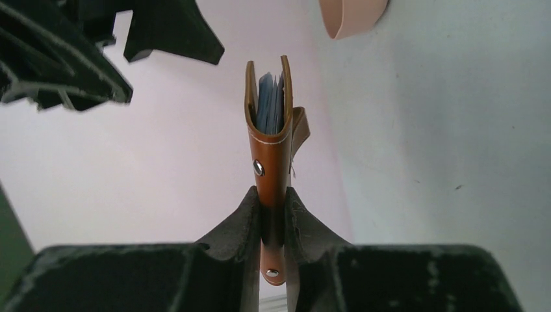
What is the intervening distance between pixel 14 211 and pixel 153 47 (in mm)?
908

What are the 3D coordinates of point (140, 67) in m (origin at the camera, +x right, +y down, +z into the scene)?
(-0.336, -0.221, 0.684)

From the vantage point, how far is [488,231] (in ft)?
0.603

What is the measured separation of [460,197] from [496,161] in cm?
5.6

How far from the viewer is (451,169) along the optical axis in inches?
8.35

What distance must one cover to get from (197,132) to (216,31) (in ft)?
0.851

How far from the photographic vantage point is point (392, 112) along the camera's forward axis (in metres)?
0.301

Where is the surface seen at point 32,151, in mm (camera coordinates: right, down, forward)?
(-662, -16, 748)

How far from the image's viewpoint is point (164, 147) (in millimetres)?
742

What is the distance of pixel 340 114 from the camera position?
1.930 feet

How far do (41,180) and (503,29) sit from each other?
3.288 feet

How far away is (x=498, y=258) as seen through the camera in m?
0.181

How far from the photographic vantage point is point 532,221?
0.146 meters

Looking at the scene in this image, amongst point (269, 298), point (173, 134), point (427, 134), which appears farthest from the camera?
point (269, 298)

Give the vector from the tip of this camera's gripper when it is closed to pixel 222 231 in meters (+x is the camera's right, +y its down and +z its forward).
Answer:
(-0.015, 0.005, -0.064)

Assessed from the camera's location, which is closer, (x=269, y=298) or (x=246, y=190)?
(x=246, y=190)

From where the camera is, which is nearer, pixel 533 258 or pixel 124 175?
pixel 533 258

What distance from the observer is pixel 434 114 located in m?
0.217

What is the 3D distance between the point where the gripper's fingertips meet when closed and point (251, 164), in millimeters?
622

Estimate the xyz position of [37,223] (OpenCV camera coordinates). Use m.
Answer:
(-0.695, 0.192, 0.803)

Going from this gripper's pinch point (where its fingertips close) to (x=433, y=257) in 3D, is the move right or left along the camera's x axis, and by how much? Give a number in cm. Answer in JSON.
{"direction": "right", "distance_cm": 2.0}

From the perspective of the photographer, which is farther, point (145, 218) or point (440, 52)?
point (145, 218)

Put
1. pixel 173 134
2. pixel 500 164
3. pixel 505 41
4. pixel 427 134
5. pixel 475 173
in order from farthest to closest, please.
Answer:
1. pixel 173 134
2. pixel 427 134
3. pixel 475 173
4. pixel 500 164
5. pixel 505 41

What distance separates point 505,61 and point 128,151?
792 mm

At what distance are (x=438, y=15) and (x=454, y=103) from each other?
0.059 metres

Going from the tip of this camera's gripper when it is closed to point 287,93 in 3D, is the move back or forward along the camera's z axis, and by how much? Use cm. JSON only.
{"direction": "back", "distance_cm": 4.0}

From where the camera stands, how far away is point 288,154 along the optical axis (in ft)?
0.348
